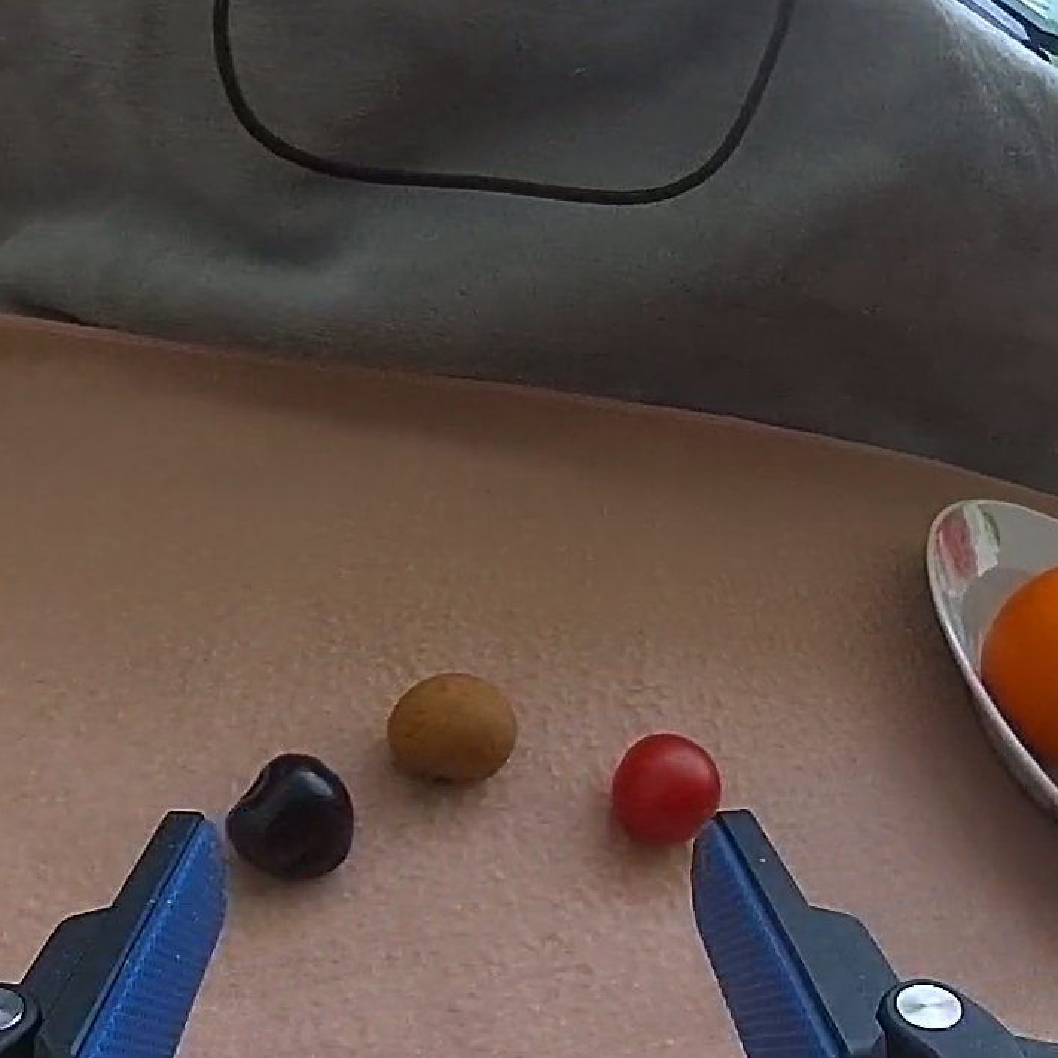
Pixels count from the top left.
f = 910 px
Prompt: As the camera sees it, on which side, left or right, is the brown longan free to be touched without a sideways swipe also catching the dark cherry at [292, 816]?
Response: Right

Prompt: Were the wrist camera rolled upside down about its lens axis, would the brown longan show up to the right or left of the dark cherry at [292, 816]?
Response: Left

